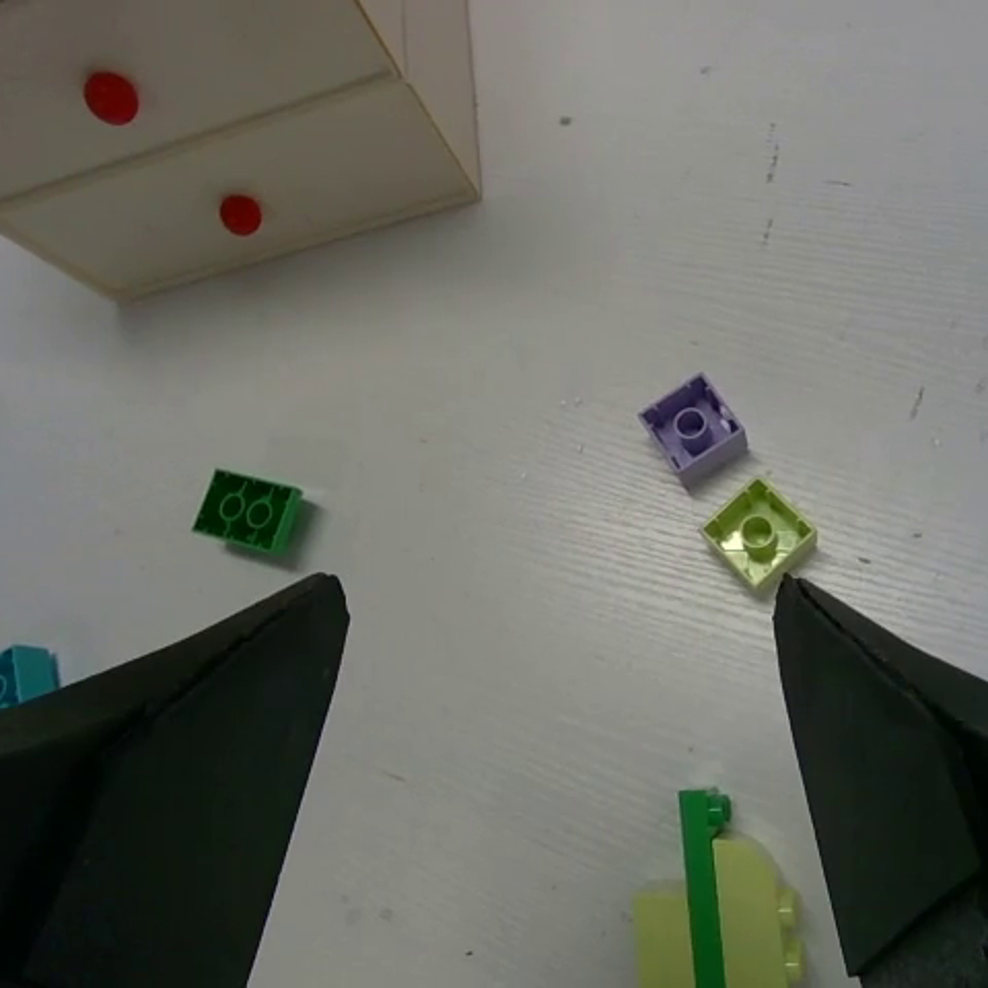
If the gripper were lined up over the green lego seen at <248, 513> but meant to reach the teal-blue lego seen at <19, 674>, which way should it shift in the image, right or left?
left
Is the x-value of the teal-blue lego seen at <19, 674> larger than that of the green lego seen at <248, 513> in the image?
no
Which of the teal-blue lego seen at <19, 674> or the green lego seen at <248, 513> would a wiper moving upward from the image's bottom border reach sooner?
the teal-blue lego
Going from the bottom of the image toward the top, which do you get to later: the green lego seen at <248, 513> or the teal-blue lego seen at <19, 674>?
the green lego
